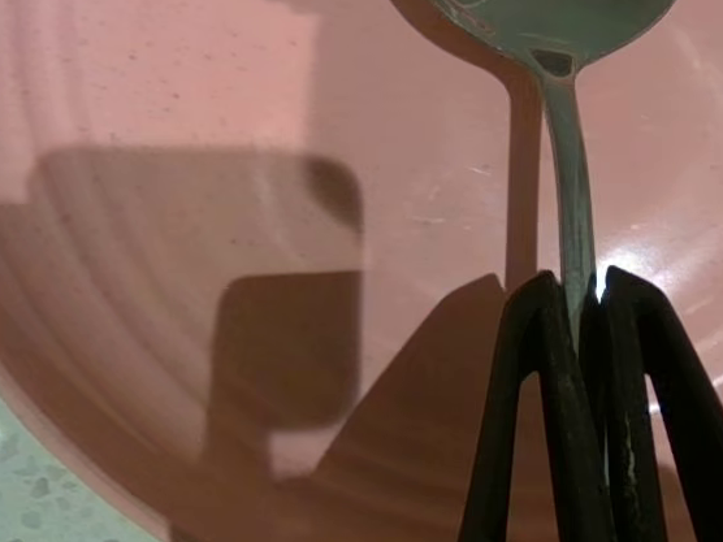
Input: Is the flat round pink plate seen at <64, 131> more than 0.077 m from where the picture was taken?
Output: Yes.
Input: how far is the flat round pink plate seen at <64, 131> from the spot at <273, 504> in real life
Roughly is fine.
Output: 0.07 m.
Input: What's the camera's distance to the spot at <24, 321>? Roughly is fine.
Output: 0.13 m.
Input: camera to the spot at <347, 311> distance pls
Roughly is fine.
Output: 0.14 m.
